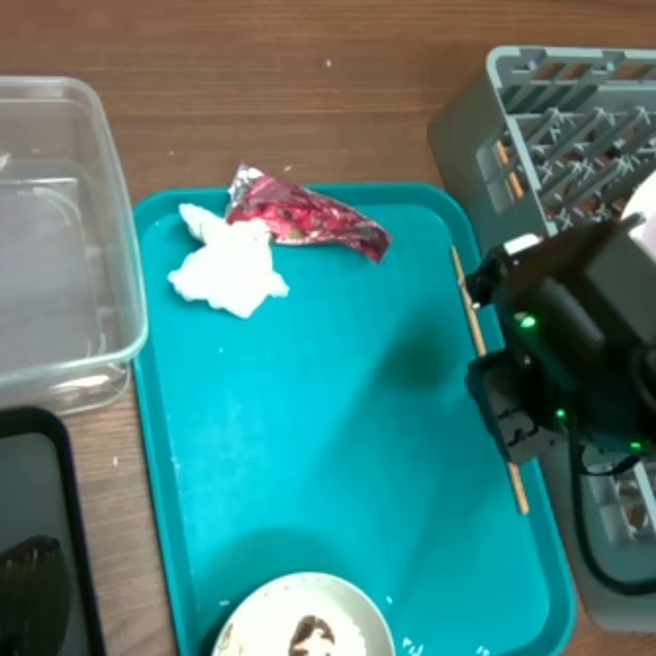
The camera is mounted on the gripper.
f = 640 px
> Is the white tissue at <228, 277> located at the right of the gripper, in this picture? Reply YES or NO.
NO.
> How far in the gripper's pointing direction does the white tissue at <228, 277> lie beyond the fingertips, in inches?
About 14.7 in, forward only.
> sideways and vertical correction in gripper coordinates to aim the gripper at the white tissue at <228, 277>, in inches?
Shift 4.3 in left and 3.5 in down.
